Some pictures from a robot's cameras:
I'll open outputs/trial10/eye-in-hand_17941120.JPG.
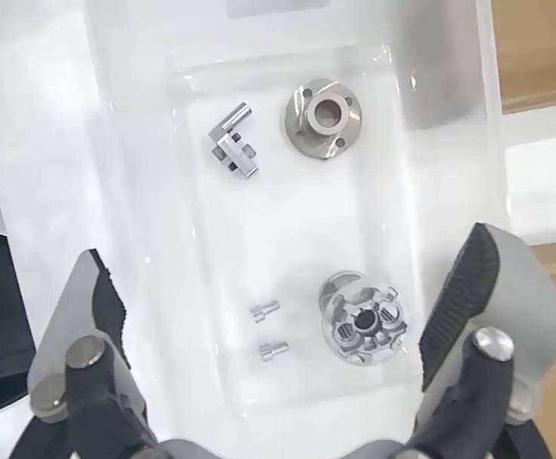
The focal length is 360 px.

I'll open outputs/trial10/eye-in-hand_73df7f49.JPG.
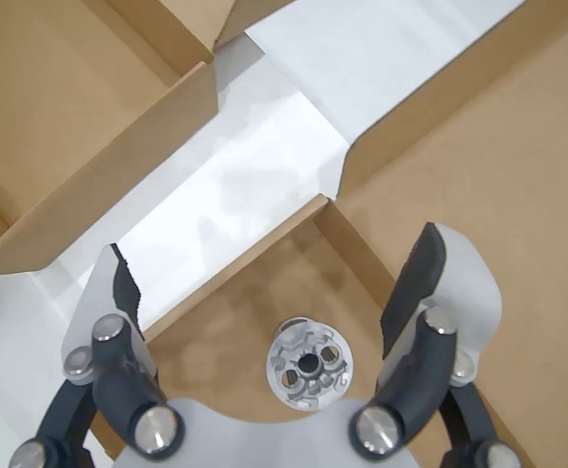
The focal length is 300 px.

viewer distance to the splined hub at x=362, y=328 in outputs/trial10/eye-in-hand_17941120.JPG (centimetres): 23
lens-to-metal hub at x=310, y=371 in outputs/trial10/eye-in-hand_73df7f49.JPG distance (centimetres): 20
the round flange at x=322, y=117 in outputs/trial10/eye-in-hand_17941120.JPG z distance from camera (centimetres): 26
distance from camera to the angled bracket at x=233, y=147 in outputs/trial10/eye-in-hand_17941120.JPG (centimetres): 27
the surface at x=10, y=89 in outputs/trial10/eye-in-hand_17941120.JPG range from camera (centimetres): 26
